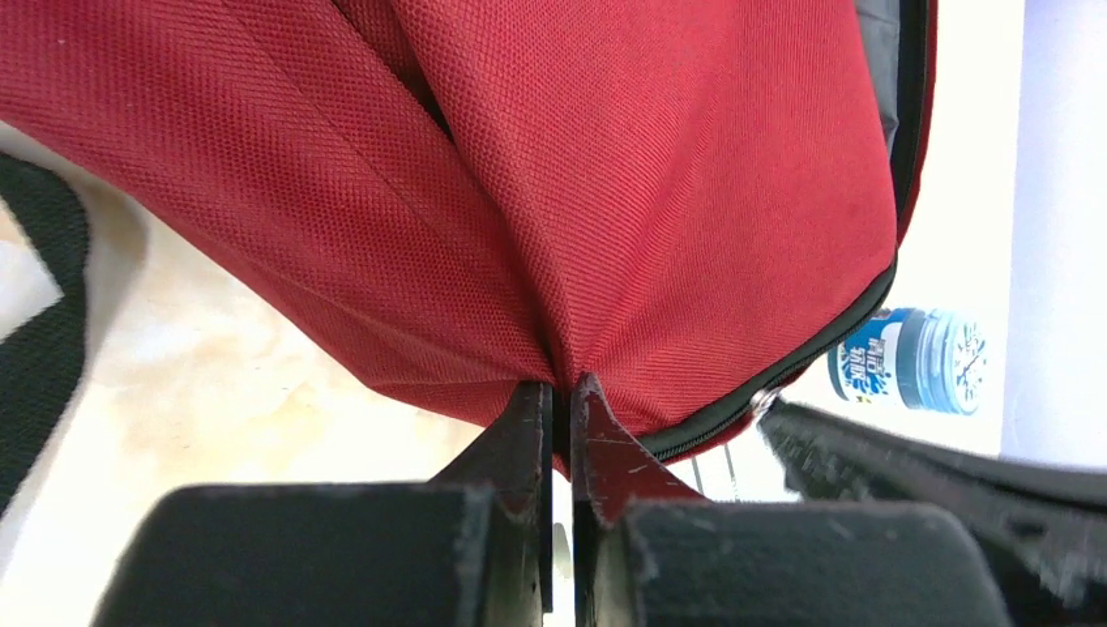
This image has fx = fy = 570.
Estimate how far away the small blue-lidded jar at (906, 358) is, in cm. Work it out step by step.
Physical size ≈ 5.9 cm
Opposite edges: (901, 406), (913, 308)
Apparent size = sqrt((913 - 901)^2 + (406 - 308)^2) = 99 px
Distance from the camera = focal length * physical size / apparent size = 570 * 5.9 / 99 = 34.0 cm
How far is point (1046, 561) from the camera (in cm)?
14.0
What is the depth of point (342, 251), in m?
0.120
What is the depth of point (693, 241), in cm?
17.0
